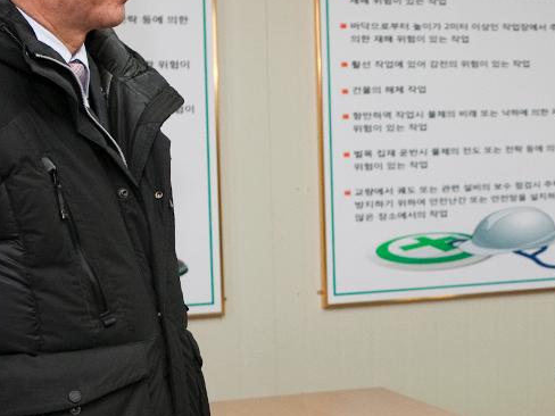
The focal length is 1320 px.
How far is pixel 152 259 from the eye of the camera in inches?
69.7

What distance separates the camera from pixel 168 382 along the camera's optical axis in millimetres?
1744

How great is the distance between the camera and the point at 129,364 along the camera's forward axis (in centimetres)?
167

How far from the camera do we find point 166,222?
1.84 metres

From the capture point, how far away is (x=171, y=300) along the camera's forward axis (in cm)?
177

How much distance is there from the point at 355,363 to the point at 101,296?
2531 millimetres

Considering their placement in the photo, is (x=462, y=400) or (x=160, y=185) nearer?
(x=160, y=185)

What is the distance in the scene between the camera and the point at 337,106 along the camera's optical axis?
4.06 metres

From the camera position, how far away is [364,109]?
409 cm

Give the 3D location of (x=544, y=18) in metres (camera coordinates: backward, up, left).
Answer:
(-4.25, 0.62, -0.87)

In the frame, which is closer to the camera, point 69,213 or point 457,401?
point 69,213

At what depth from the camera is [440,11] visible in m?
4.14

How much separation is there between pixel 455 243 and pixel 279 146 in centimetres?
66

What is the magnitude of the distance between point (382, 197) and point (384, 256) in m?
0.19

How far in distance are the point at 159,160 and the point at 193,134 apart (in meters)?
2.06

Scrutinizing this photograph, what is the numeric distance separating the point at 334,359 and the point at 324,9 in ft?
3.53

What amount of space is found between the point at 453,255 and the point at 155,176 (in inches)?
97.0

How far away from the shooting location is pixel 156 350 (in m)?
1.72

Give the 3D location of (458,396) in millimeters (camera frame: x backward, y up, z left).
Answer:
(-4237, -608, -584)

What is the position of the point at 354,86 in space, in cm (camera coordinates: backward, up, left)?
(-407, 37, -24)
